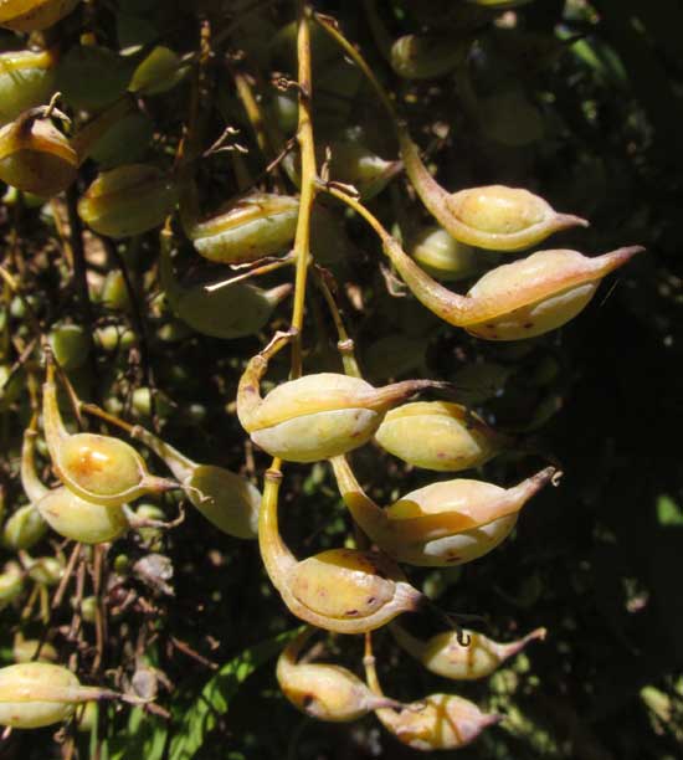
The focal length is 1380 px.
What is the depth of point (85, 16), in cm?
11.0
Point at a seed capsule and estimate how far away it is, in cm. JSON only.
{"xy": [514, 291], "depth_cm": 9.2}
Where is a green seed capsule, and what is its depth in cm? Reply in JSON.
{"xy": [242, 227], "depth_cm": 10.3}
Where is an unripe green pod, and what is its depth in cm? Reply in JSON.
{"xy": [440, 517], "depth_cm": 9.5}
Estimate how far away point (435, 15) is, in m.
0.11
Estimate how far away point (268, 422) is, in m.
0.09
